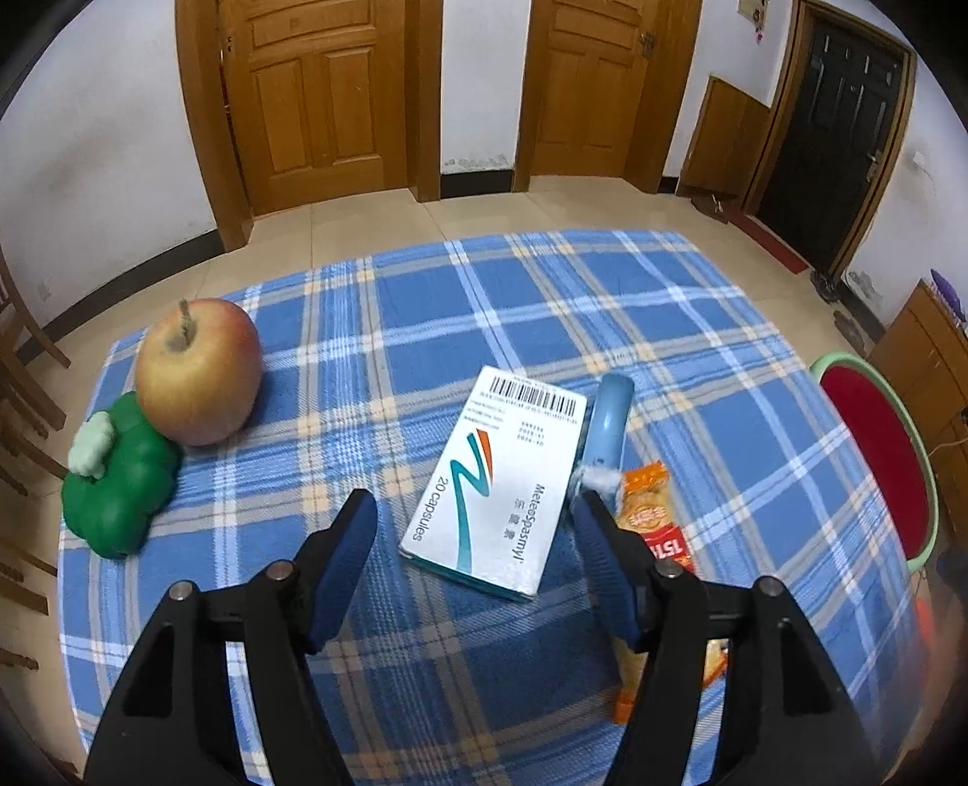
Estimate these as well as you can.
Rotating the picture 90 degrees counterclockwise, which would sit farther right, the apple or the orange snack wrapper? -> the orange snack wrapper
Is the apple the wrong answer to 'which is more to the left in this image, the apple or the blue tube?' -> no
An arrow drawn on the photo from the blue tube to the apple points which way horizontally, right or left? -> left
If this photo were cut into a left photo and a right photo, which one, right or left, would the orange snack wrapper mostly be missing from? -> left
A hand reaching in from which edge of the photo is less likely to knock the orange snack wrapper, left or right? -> left
